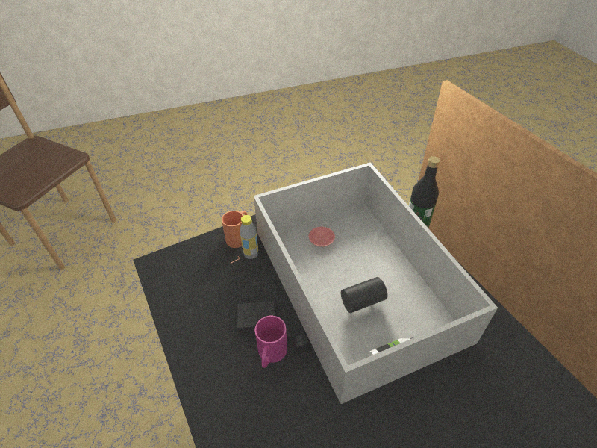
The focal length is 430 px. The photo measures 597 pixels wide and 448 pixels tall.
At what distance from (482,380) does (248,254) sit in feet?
2.372

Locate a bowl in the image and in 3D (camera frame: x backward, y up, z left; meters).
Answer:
(322, 237), at (-1.384, -0.042, -0.076)

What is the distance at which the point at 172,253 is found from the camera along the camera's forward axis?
4.440ft

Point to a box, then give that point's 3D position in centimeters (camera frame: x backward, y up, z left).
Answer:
[252,315], at (-116.0, -24.8, 12.4)

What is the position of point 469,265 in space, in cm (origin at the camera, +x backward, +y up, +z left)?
(-172.7, -16.7, -68.8)

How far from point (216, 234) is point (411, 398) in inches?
30.20

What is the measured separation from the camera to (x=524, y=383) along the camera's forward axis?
1050 millimetres

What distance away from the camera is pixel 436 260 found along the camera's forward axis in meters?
1.171

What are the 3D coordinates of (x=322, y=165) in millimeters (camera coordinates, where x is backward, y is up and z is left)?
(-2796, 383, -158)

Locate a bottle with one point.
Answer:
(426,193)

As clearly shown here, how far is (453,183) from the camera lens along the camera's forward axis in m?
1.641

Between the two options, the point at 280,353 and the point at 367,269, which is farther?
the point at 367,269

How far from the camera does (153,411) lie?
1.717 meters

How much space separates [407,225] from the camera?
1.262 m

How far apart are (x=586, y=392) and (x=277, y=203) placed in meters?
0.941

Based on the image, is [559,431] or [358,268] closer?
[559,431]

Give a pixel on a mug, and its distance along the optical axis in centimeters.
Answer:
(233,231), 131.0 centimeters

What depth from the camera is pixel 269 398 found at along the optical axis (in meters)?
1.032

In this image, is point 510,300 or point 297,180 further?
point 297,180

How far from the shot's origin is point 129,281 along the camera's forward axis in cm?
216.3

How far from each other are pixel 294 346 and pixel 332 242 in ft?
1.223
